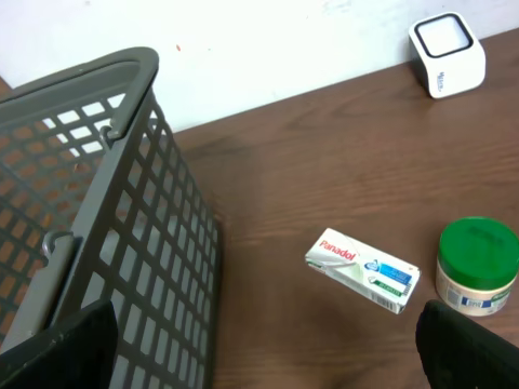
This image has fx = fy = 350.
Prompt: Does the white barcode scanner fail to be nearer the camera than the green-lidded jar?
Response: yes

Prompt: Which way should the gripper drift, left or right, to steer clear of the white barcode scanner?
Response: left

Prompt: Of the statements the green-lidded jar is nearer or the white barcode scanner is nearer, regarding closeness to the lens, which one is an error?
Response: the white barcode scanner is nearer

